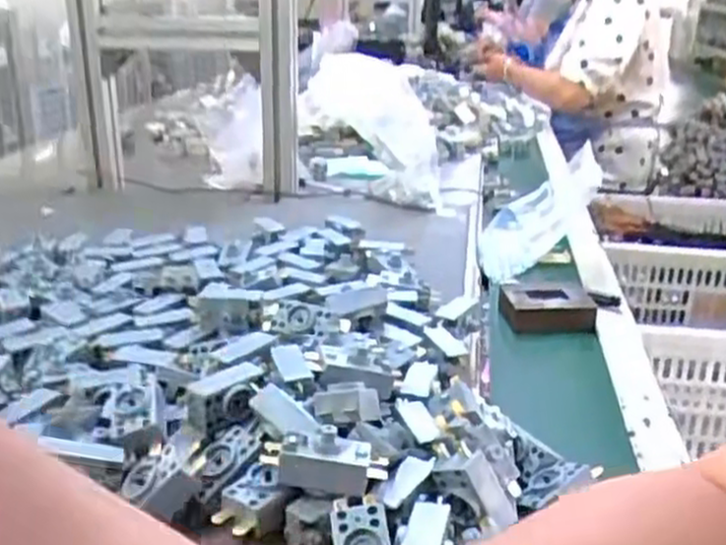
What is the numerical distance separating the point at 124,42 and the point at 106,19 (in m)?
0.033

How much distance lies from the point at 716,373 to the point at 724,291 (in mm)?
360

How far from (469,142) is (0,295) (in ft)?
2.768

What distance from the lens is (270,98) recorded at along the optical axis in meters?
1.019

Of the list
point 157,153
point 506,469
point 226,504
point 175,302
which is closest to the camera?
point 226,504

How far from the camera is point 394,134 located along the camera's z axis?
3.289ft

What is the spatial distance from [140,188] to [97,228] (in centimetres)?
7.8

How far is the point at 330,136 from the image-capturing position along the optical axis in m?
1.219

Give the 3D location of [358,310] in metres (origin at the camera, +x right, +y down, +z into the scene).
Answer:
(-0.004, 0.029, 0.584)

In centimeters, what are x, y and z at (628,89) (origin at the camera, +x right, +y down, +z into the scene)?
(57.3, -39.5, 173.6)

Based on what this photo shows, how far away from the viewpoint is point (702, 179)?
235.8 centimetres

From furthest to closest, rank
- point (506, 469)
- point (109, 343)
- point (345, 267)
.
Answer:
point (345, 267), point (109, 343), point (506, 469)

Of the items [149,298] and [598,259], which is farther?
[598,259]

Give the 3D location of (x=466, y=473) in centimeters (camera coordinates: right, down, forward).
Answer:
(5.4, 10.6, 41.4)

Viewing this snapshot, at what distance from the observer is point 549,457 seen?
0.503 meters

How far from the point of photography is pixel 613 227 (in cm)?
142.9

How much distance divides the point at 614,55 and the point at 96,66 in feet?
3.617

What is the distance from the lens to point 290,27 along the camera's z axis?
1050 mm

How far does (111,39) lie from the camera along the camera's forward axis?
967 mm

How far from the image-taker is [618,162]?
176.9 centimetres

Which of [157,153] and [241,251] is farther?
[157,153]

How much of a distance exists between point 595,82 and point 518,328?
43.93 inches

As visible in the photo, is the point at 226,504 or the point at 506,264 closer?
the point at 226,504
